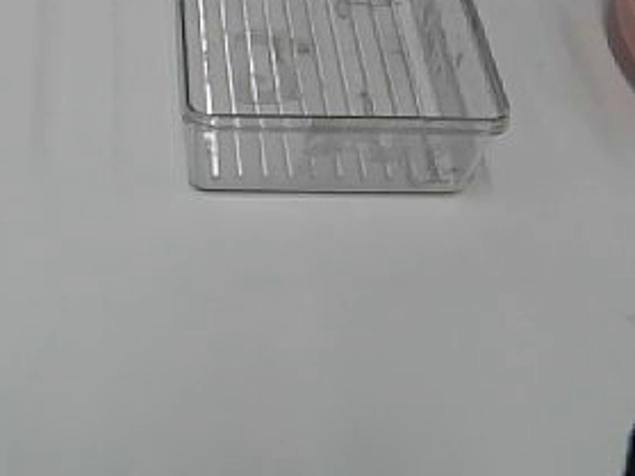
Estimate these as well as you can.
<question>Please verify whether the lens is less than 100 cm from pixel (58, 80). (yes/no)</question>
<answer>yes</answer>
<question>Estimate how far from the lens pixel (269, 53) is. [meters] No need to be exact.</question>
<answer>about 0.54 m</answer>
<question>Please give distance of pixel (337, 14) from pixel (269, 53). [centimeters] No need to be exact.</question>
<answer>about 5 cm</answer>
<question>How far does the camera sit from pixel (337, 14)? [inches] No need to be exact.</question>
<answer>about 22 in</answer>
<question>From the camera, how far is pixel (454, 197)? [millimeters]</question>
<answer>about 495 mm</answer>
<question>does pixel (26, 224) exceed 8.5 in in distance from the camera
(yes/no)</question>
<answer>yes</answer>
